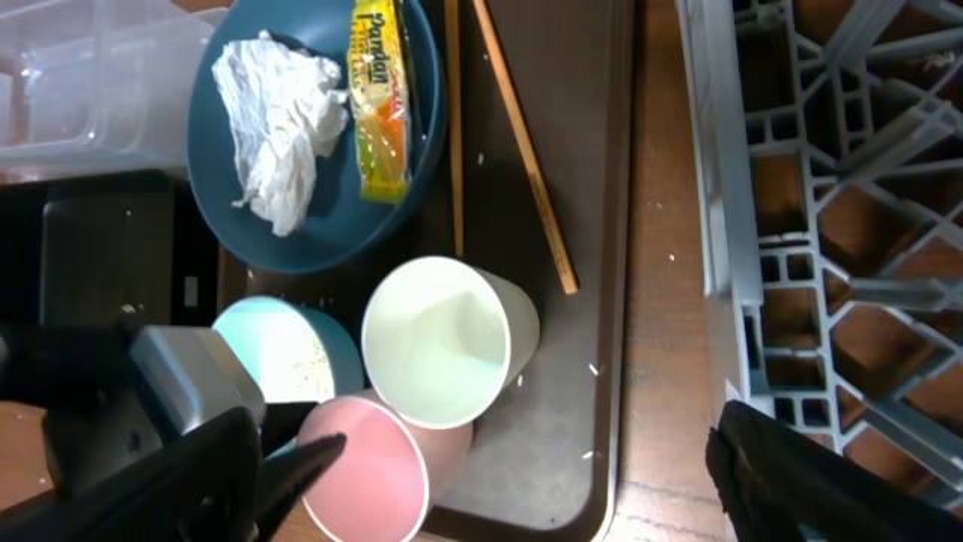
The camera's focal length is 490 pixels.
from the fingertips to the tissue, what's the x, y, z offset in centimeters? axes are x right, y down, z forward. (-14.1, -16.7, 24.6)
